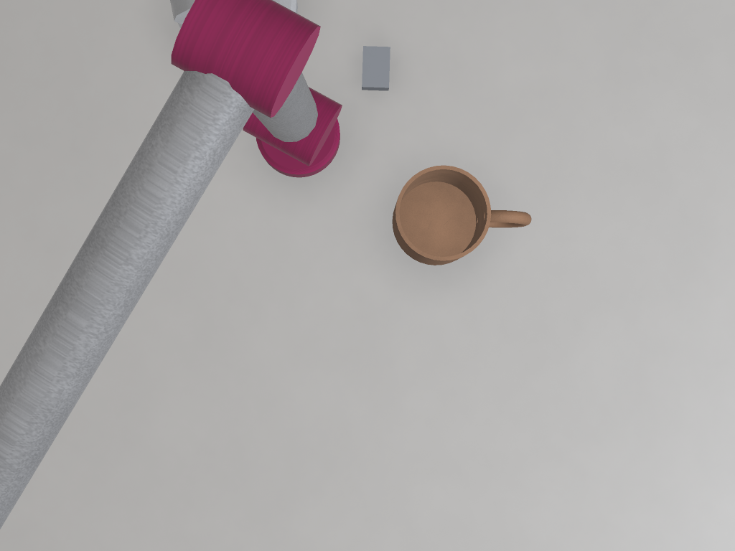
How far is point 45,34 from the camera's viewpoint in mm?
1279

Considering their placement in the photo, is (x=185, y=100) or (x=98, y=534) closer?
(x=185, y=100)

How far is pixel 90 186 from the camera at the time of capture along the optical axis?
1276 mm

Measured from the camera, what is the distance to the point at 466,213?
4.177 feet

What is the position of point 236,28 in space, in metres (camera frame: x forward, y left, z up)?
(0.741, 0.064, 0.121)

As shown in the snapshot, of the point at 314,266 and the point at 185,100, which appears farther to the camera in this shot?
the point at 314,266

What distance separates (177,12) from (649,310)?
1.569 ft

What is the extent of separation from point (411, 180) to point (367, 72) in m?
0.14

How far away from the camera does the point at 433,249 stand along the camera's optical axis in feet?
4.17

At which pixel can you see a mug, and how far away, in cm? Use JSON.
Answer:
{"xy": [446, 215], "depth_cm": 127.3}

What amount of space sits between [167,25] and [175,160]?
0.54 m

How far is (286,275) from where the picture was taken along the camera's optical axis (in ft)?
4.18

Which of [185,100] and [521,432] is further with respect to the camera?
[521,432]

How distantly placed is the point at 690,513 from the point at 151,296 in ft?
1.60

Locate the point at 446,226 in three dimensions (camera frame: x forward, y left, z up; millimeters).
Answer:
(1273, -67, 41)

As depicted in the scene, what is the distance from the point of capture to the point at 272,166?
49.43 inches

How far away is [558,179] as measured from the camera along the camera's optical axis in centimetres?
127.8

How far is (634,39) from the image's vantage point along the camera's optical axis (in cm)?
128.2
